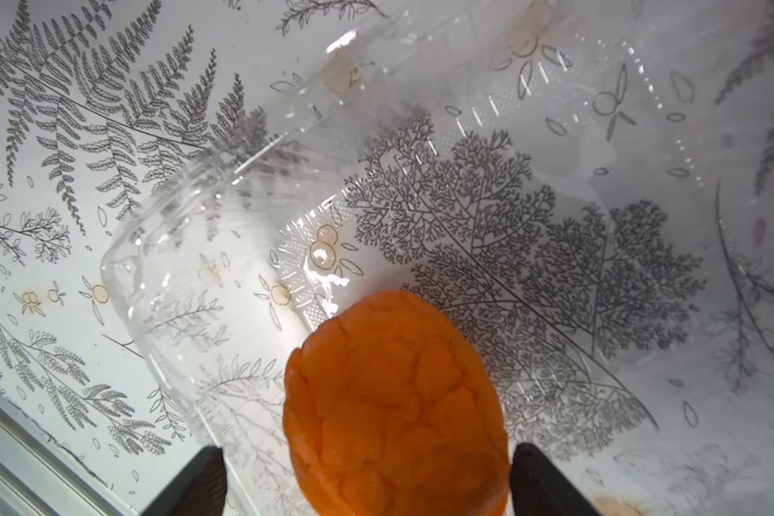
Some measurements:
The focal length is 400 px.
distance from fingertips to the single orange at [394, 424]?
1.6 cm
